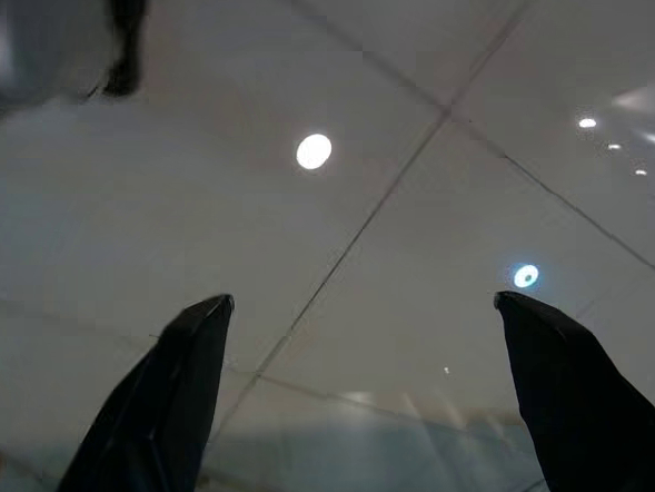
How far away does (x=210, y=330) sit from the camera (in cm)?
9.5

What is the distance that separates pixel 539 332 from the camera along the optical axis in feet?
0.299

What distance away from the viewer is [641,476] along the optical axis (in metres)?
0.064

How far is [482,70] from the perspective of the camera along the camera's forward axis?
0.680 m

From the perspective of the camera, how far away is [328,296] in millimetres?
803

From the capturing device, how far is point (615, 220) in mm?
862

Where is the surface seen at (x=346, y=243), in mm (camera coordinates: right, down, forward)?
(33, -5, 763)

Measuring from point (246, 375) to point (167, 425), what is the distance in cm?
82.7

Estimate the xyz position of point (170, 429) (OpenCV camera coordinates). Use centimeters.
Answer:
(-2.5, 2.9, 7.3)

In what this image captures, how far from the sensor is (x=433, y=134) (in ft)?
2.300

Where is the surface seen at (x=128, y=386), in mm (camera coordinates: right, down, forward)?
(-33, 23, 75)

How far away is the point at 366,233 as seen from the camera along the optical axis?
76.0 centimetres

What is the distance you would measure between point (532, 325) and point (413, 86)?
0.628 metres

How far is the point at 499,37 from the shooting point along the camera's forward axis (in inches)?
26.37
